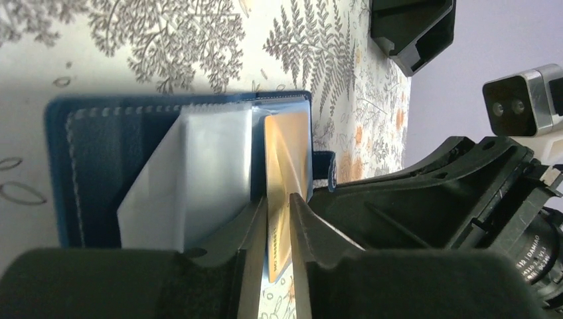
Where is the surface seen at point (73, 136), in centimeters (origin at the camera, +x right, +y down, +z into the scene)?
(-5.8, -0.7, 7.8)

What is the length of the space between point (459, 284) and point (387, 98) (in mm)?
421

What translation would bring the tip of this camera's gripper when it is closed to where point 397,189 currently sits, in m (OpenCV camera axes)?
(0.071, -0.002, 0.022)

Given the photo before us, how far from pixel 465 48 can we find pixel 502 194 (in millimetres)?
578

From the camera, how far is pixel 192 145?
0.093 m

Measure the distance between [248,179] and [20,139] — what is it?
0.236 feet

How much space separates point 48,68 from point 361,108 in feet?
0.916

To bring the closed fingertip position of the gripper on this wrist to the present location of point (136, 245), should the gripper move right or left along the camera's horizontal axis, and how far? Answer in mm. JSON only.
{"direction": "left", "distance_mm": 45}

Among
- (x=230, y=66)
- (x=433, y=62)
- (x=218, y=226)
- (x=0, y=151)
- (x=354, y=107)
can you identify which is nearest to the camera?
(x=0, y=151)

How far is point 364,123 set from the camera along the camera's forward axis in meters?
0.323

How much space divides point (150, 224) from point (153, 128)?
3.2 cm

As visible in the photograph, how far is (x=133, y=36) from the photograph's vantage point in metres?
0.091

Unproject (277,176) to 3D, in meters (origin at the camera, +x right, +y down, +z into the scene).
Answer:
(-0.003, 0.007, 0.141)

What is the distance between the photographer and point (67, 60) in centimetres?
7.6

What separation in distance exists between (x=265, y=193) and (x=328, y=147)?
0.112 m

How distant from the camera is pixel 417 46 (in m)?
0.352

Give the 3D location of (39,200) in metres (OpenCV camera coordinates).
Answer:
(-0.063, 0.010, 0.074)

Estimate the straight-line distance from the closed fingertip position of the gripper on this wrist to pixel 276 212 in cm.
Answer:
0.9

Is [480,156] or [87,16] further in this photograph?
[480,156]

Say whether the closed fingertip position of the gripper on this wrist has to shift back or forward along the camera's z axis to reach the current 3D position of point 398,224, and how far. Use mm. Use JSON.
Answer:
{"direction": "forward", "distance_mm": 23}

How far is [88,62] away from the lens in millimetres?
81

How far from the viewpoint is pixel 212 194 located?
10.3 cm

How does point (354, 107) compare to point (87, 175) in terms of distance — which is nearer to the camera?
point (87, 175)

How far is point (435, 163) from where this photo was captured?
0.198 meters

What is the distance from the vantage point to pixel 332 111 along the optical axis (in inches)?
9.45

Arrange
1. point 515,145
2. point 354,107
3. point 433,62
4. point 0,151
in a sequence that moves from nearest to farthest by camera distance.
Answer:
point 0,151
point 515,145
point 354,107
point 433,62

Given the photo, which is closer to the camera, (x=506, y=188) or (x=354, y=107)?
(x=506, y=188)
